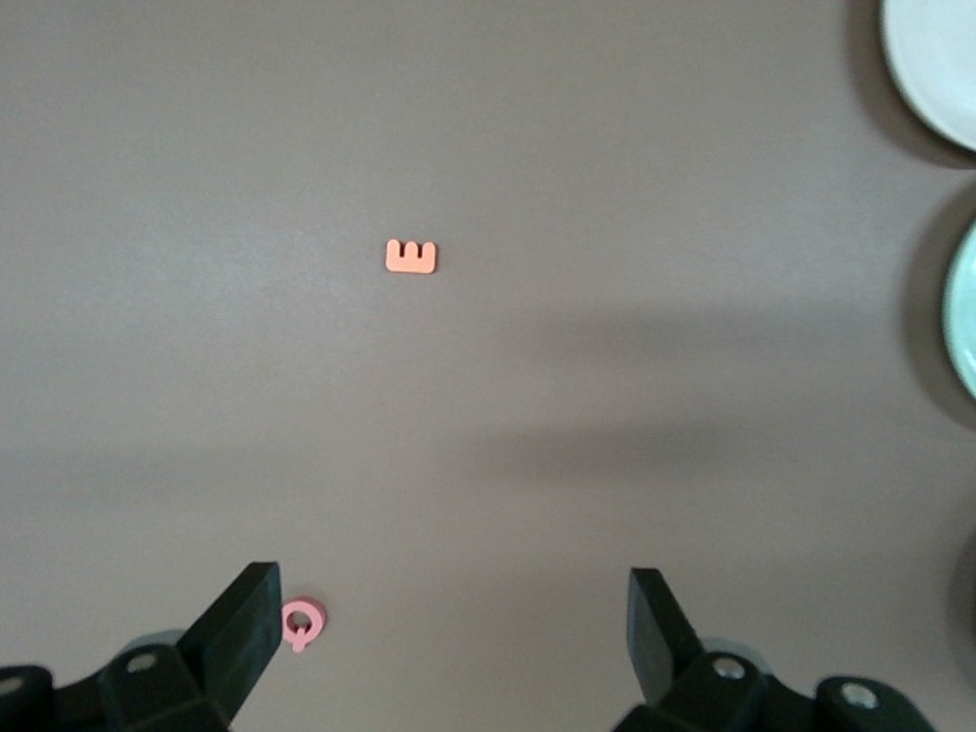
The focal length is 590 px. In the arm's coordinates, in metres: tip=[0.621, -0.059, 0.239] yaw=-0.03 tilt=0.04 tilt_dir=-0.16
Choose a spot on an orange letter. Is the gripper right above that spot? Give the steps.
Orange letter: at (414, 256)
Spot straight below the gripper: (466, 429)
Gap right in the picture ≈ -0.033 m
Gap up in the picture ≈ 0.117 m
Picture right, in the arm's axes = (cos(yaw), sin(yaw)) = (cos(-0.03), sin(-0.03)) = (1.000, -0.030)
Picture up, in the arm's axes = (-sin(yaw), cos(yaw)) = (0.030, 1.000)
Move = gap right * picture right + gap up * picture up = -0.033 * (1.000, -0.030) + 0.117 * (0.030, 1.000) = (-0.029, 0.118) m
Goal = tip + move = (0.621, -0.059) + (-0.029, 0.118) = (0.592, 0.059) m
Length of the move = sqrt((-0.029)^2 + 0.118^2) = 0.122 m
Lined up (within 0.02 m)? 0.122 >= 0.02, so no
